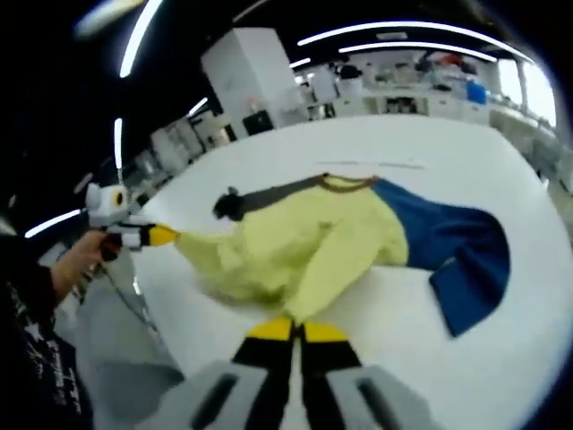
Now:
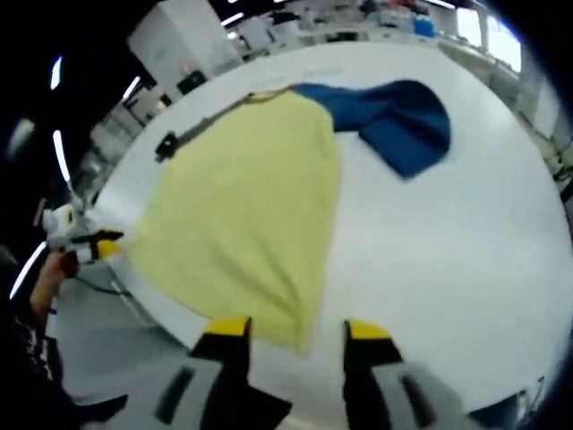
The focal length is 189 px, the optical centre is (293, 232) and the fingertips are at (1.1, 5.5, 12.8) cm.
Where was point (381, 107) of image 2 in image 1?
[456, 245]
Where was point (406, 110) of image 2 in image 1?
[477, 254]
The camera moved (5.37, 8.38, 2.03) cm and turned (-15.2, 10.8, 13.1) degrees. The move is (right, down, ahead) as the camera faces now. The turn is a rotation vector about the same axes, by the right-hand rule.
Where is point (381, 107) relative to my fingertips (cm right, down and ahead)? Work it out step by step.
Same point in image 1: (456, 245)
Lens distortion: too large to triangulate
Estimated depth ≈ 18.3 cm
Right of the camera ≈ 11.4 cm
Down from the camera ≈ -16.2 cm
Offset = (right, down, depth) - fingertips = (11.4, -16.2, 18.3) - (1.1, 5.5, 12.8) = (10.3, -21.7, 5.5) cm
Is that point where the fingertips would close? no
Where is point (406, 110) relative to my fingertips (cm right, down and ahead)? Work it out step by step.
Same point in image 1: (477, 254)
Lens distortion: too large to triangulate
Estimated depth ≈ 16.9 cm
Right of the camera ≈ 14.4 cm
Down from the camera ≈ -15.5 cm
Offset = (right, down, depth) - fingertips = (14.4, -15.5, 16.9) - (1.1, 5.5, 12.8) = (13.3, -21.0, 4.1) cm
Is that point where the fingertips would close? no
